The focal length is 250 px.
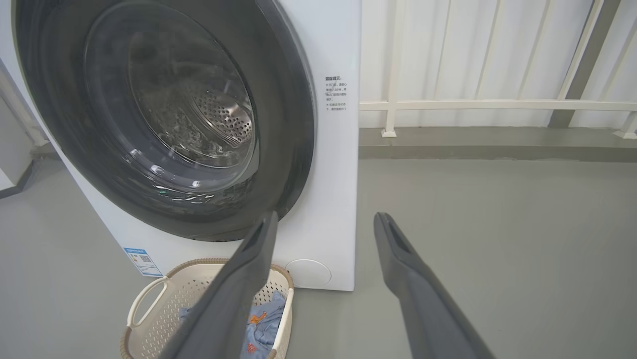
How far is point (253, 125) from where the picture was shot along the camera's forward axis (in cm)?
36.6

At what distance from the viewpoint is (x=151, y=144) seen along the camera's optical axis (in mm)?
468

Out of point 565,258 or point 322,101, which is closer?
point 322,101

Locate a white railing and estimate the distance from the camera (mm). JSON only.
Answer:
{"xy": [497, 105], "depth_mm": 1083}

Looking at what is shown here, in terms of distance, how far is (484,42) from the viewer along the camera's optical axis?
98.5cm

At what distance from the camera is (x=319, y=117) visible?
14.01 inches

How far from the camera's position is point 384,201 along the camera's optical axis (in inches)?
34.61

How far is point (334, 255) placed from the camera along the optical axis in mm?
506

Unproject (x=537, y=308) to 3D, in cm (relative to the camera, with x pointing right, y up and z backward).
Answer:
(48.9, -28.1, -51.4)

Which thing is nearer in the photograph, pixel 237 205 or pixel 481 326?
pixel 237 205

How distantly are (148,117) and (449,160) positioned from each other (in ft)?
3.68

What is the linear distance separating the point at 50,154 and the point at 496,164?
248.2 centimetres

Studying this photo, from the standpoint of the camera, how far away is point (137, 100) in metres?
0.42

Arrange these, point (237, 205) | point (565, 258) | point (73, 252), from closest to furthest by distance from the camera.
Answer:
point (237, 205) < point (565, 258) < point (73, 252)

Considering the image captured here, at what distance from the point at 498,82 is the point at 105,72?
137.7cm

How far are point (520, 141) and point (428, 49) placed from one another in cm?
58.2

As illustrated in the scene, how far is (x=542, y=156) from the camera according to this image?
1.03 metres

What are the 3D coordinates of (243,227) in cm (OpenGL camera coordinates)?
(-13.1, -8.3, -43.4)
